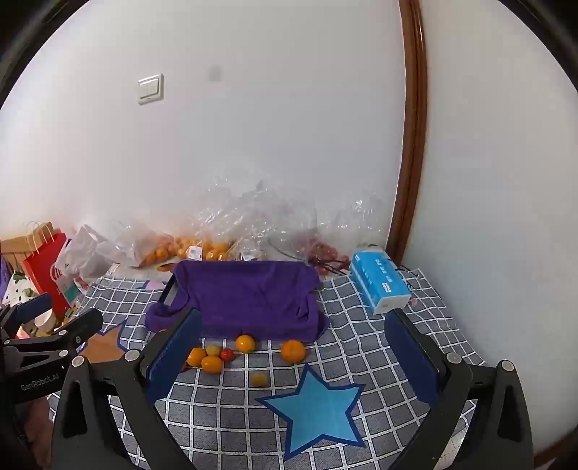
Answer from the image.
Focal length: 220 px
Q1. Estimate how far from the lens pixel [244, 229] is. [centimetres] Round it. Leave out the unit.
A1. 59

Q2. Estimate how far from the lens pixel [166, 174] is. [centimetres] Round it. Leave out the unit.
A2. 57

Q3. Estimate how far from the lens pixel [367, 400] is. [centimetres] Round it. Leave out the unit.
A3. 27

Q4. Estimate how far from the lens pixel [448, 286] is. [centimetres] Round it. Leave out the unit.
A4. 49

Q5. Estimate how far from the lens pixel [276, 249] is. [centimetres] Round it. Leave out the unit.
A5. 58

